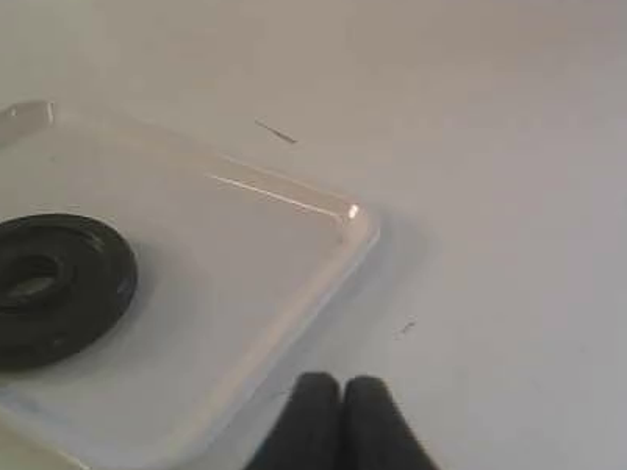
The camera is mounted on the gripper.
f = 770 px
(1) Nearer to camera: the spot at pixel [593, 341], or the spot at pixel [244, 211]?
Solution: the spot at pixel [593, 341]
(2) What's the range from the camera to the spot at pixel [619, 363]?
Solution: 33.7 cm
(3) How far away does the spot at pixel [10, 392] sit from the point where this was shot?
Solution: 33.5 cm
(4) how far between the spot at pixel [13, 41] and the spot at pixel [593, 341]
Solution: 48.4 cm
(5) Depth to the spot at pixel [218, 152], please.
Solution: 46.3 cm
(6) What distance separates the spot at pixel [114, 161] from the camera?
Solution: 47.1 cm
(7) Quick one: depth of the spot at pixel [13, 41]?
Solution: 60.6 cm
